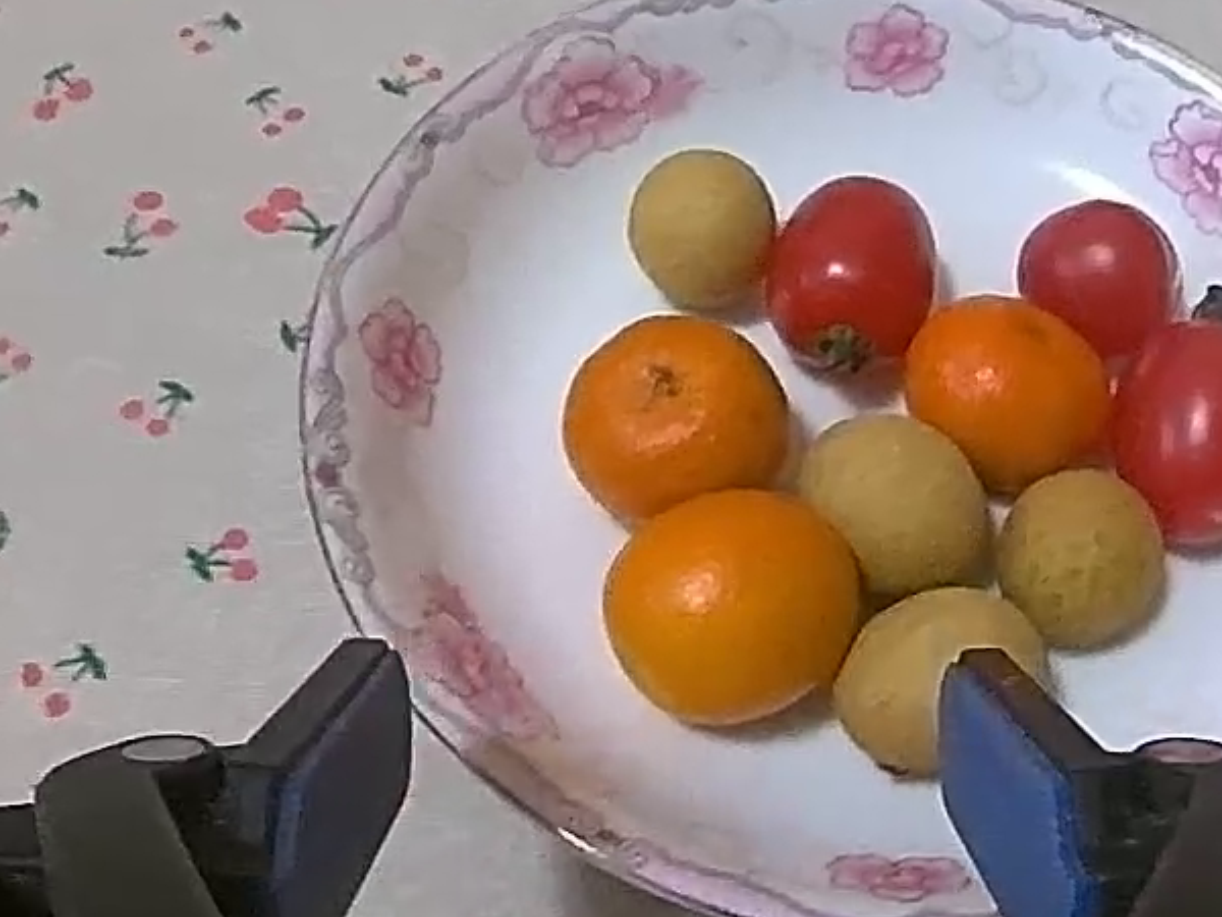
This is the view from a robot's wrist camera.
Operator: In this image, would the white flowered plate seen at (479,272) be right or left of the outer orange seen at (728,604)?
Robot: Left
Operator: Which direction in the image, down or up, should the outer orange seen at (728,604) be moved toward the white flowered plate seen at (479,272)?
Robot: Up
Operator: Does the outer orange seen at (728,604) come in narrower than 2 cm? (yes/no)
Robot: No
